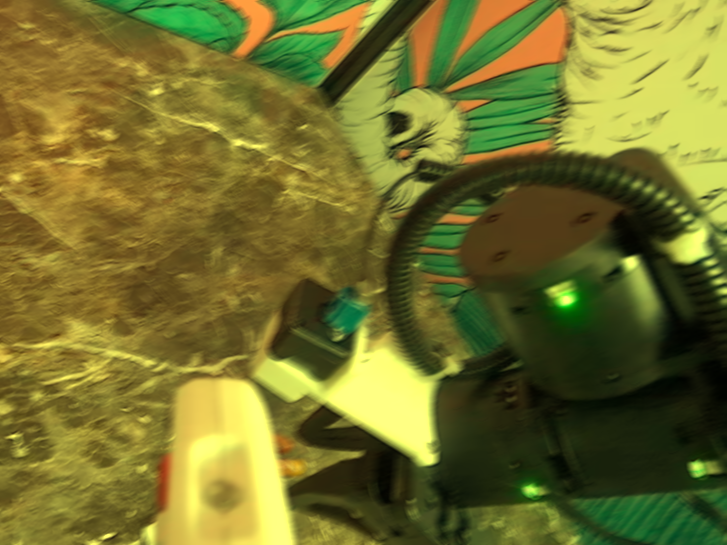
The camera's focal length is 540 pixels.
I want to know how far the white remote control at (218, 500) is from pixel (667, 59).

0.783 meters

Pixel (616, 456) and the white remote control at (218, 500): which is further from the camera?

pixel (616, 456)

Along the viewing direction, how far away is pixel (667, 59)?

0.726 meters

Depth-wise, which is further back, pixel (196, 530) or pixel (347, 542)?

pixel (347, 542)

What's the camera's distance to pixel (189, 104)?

0.540 meters

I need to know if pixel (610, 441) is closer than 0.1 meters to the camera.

nope

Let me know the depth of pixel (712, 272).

0.199 meters

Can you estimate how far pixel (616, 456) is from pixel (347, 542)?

0.219 meters

